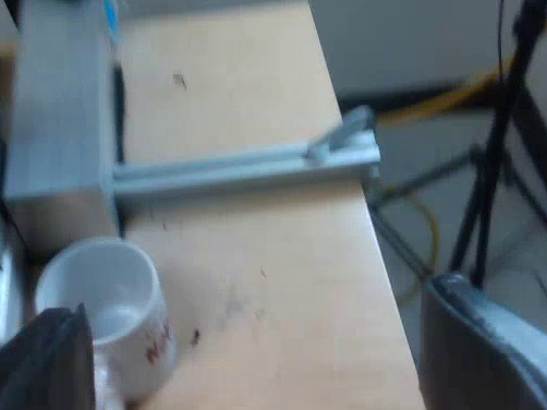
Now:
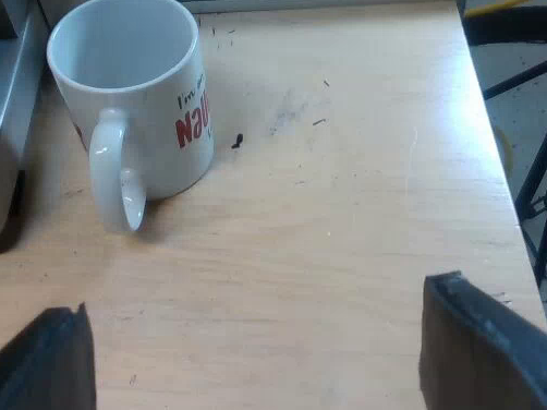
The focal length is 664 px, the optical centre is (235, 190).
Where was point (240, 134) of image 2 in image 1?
[196, 330]
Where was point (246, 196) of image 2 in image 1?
[206, 390]
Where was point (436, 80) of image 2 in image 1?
[351, 263]
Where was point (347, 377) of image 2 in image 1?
out of view
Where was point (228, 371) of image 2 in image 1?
out of view
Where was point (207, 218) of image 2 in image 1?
out of view
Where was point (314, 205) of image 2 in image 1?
[263, 394]
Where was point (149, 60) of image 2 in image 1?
[116, 282]
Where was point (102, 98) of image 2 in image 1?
hidden
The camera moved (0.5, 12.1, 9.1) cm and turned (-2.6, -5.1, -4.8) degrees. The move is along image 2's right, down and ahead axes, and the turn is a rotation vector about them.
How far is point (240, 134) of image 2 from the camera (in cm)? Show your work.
In image 1: (196, 330)
Lens distortion: small
Without the rotation = (196, 330) rotated by (2.6, 5.1, 4.8) degrees = (245, 297)
Disparity in y = 297 − 134 = 163 px
Pixels from centre = 297 − 190 = 107 px
Depth = (focal length × move down − pixels from centre × move ahead) / disparity = (664 × 12.1 − 107 × 9.1) / 163 = (8034.4 − 973.7) / 163 = 7060.7 / 163 = 43.3 cm
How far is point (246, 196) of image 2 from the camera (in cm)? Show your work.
In image 1: (206, 390)
Lens distortion: small
Without the rotation = (206, 390) rotated by (2.6, 5.1, 4.8) degrees = (250, 357)
Disparity in y = 357 − 196 = 161 px
Pixels from centre = 357 − 190 = 167 px
Depth = (focal length × move down − pixels from centre × move ahead) / disparity = (664 × 12.1 − 167 × 9.1) / 161 = (8034.4 − 1519.7) / 161 = 6514.7 / 161 = 40.5 cm
